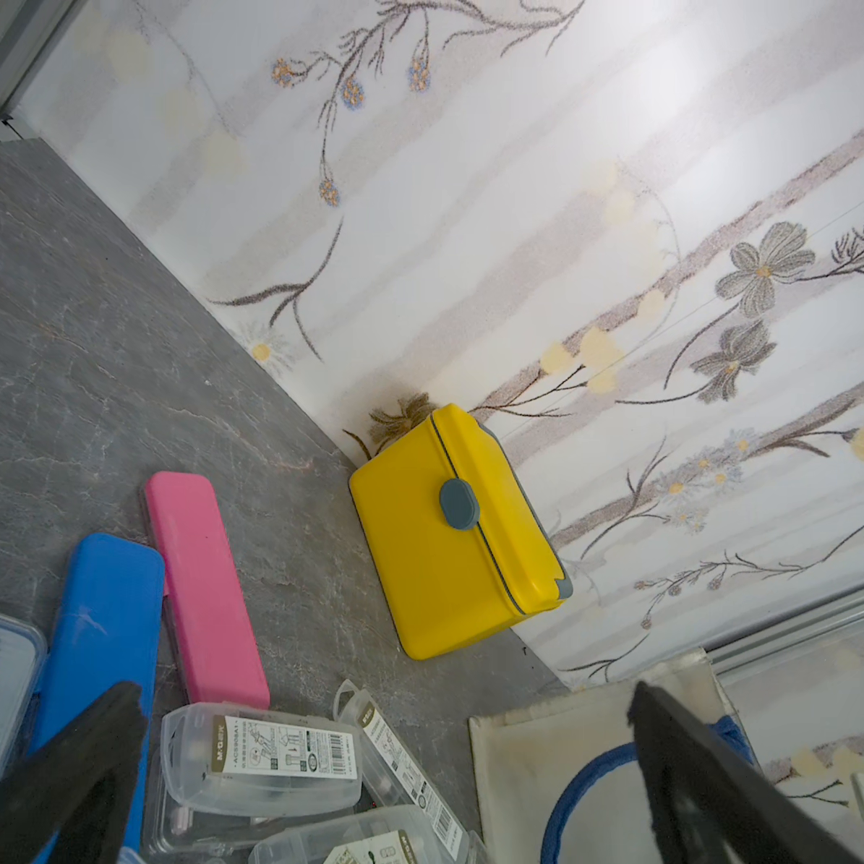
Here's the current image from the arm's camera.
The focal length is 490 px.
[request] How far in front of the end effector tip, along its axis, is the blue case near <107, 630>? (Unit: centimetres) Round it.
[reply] 11
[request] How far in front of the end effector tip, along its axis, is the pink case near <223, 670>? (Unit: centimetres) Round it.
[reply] 13
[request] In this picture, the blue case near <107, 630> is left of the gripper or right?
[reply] left
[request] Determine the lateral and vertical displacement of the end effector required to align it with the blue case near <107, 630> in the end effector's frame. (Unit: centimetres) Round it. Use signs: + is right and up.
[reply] (-14, -11)
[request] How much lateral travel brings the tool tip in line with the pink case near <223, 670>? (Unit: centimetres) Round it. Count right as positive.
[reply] -10
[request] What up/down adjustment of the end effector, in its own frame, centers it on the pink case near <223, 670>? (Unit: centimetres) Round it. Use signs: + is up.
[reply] -16
